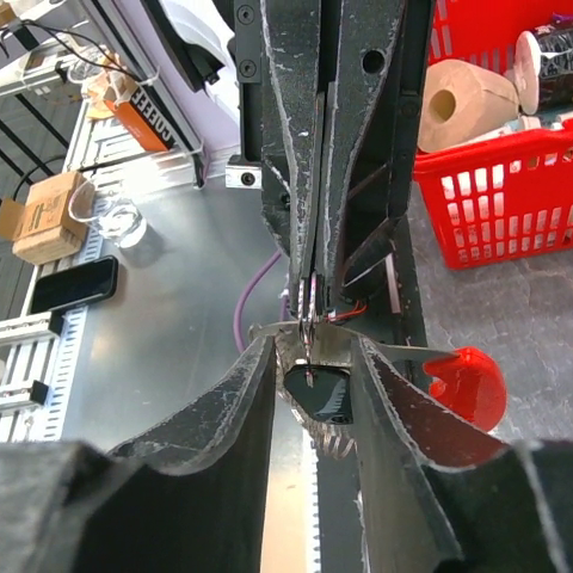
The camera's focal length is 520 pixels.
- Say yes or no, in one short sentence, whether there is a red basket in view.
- Yes, there is a red basket at the upper right.
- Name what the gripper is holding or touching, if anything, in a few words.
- a metal tool with a red handle
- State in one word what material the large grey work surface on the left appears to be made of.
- metal
